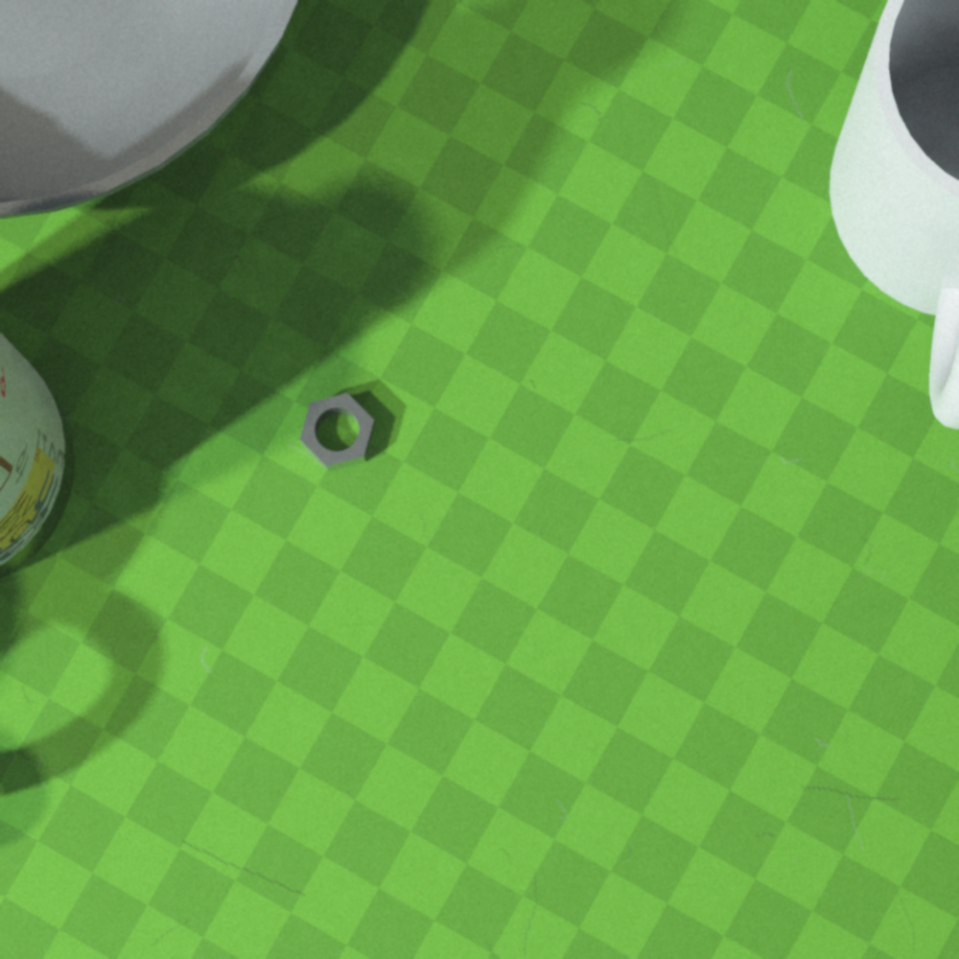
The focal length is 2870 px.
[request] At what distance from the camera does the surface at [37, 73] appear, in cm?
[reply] Maybe 71.0 centimeters.
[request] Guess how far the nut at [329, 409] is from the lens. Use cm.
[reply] The camera is 69.2 centimeters from the nut at [329, 409].
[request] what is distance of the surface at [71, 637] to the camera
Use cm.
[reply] 69.3 centimeters, roughly.
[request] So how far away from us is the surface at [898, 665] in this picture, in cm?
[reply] The camera is 68.6 centimeters from the surface at [898, 665].
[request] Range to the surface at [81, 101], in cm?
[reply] I'd estimate 70.8 centimeters.
